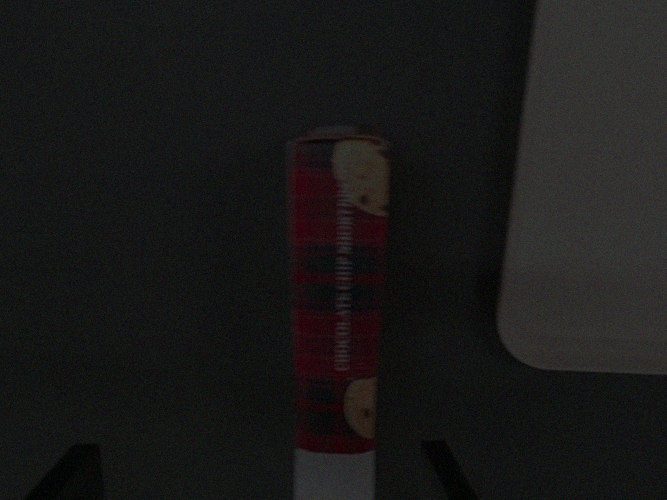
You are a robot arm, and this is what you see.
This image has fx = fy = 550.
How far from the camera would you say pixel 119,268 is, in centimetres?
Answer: around 32.2 cm
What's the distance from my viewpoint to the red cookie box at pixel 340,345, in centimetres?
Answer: around 24.0 cm
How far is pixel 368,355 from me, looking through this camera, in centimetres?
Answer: around 24.4 cm
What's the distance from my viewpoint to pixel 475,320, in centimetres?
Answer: around 33.4 cm
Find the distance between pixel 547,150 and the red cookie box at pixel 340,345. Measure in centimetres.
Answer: around 16.4 cm
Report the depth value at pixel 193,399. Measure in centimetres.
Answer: around 34.5 cm
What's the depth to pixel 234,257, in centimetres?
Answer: around 32.2 cm
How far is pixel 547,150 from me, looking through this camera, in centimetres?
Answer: around 30.8 cm
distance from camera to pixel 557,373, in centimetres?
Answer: around 34.4 cm
